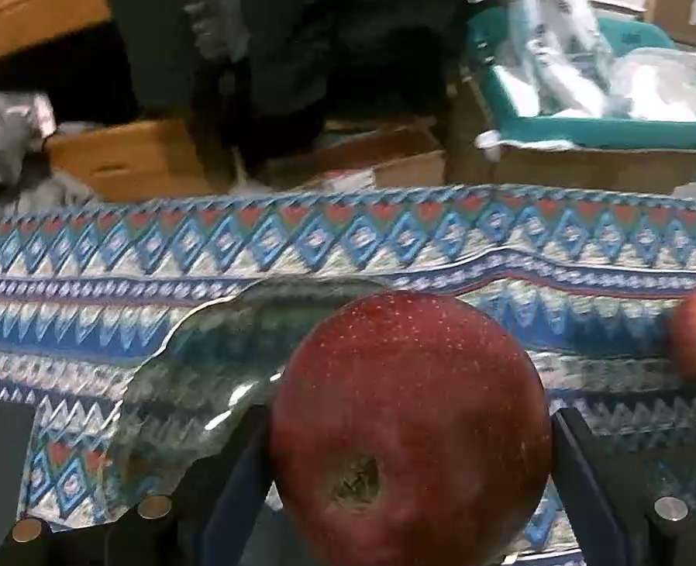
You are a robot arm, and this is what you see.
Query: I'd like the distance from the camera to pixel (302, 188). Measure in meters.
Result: around 0.714 meters
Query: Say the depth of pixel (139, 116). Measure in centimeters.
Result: around 76.4 centimeters
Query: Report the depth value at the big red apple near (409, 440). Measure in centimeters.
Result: around 8.4 centimeters
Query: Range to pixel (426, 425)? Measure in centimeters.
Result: around 8.4 centimeters
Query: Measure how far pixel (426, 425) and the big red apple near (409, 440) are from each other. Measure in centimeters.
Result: around 0.4 centimeters
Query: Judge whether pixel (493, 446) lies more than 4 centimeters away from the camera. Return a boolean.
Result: true
